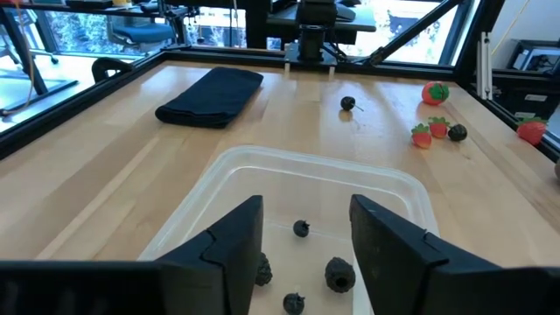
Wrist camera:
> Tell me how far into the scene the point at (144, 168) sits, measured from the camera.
Approximately 34.4 cm
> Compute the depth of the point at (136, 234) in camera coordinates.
Approximately 26.1 cm
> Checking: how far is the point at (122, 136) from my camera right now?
Approximately 40.3 cm
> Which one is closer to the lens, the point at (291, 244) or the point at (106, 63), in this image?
The point at (291, 244)
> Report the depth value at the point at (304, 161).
Approximately 24.2 cm
